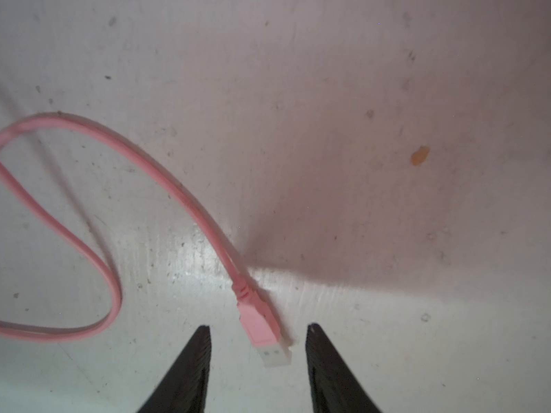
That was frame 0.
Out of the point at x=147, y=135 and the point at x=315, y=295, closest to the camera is the point at x=147, y=135.
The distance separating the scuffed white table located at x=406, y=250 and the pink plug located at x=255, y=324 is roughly 0.081 m.
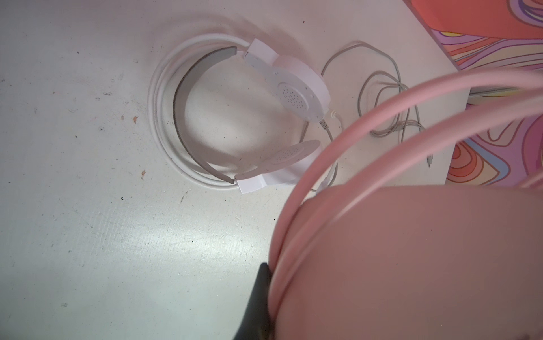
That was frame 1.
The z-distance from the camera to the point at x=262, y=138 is 0.308 m.
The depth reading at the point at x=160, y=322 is 0.274 m.
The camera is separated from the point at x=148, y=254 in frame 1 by 0.257 m.
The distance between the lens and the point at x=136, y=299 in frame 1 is 0.257 m.
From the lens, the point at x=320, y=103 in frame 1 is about 0.235 m away.
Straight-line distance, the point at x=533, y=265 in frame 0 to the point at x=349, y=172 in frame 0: 0.094 m.
